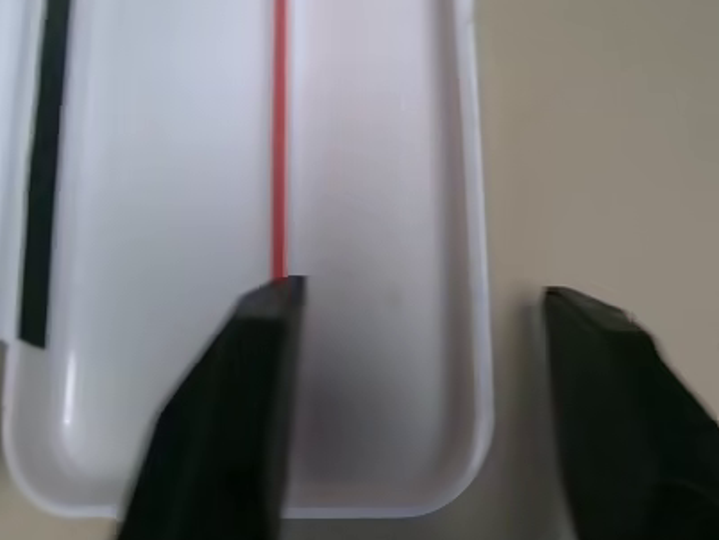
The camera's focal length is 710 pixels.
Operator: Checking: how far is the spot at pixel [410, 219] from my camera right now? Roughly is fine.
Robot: 13cm
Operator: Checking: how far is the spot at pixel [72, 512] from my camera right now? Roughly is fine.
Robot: 12cm
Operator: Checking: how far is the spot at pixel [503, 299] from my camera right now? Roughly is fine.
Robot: 13cm
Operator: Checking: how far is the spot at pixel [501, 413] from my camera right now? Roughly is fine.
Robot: 12cm
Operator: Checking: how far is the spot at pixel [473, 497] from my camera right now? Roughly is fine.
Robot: 12cm
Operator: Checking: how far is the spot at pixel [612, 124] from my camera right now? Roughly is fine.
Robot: 14cm
